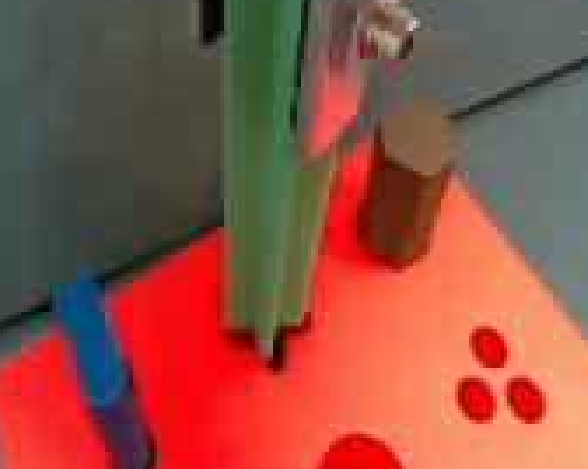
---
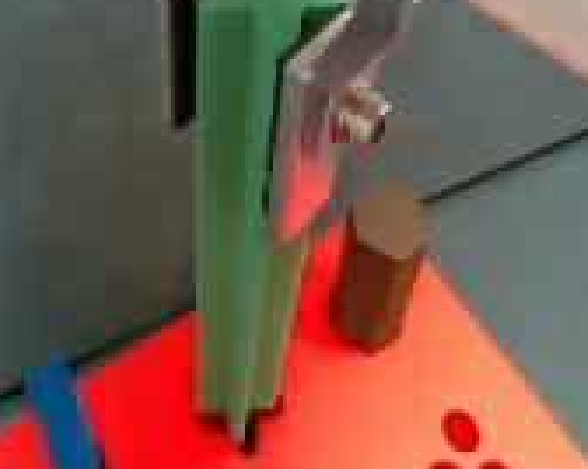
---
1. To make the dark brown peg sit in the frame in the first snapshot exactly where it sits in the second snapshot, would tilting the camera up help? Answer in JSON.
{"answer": "yes"}
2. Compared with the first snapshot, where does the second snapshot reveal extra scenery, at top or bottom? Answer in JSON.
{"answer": "top"}
